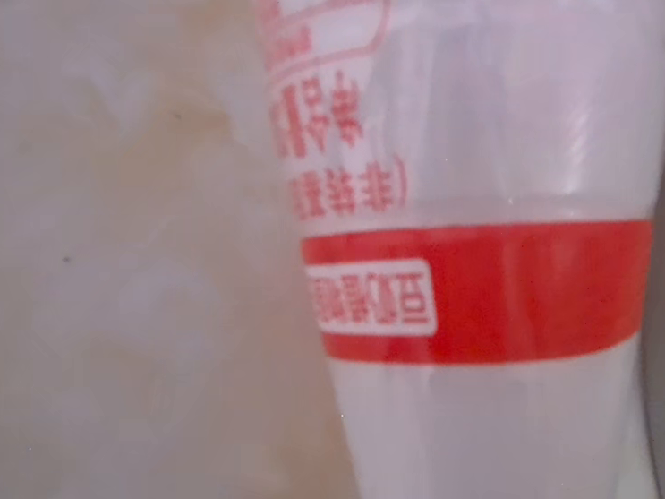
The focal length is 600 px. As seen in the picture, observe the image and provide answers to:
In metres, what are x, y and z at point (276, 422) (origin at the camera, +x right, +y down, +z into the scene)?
(-0.008, 0.028, 0.108)

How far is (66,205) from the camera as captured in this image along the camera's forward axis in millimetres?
112

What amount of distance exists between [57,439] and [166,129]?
49 mm

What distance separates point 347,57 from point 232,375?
0.061 meters

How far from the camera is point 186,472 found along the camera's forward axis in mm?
107

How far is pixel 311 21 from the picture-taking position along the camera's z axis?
67 millimetres

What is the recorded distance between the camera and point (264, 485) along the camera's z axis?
107 mm

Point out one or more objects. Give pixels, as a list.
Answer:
- milky red-capped bottle [498,314]

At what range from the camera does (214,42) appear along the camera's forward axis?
11.5 cm

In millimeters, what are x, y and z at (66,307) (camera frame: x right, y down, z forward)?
(-39, 9, 110)

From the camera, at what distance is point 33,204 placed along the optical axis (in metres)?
0.112

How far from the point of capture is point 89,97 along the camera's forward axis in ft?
0.374

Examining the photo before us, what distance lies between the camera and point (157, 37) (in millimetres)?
115
